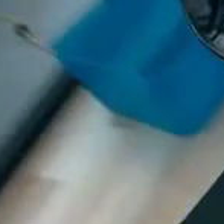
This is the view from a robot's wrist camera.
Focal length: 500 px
Question: What distance is the surface at (x=86, y=169) from the camera at? Give it in m.
Answer: around 0.380 meters

Question: How far away does the surface at (x=223, y=160) sit from the point where this was shot? Give it in m.
Answer: around 0.321 meters

Question: Which is at less depth: the surface at (x=9, y=57) or the surface at (x=28, y=178)?
Answer: the surface at (x=28, y=178)

Question: Check whether the distance from the camera to the surface at (x=5, y=6) exceeds 2 meters. Reply YES or NO.
Answer: YES

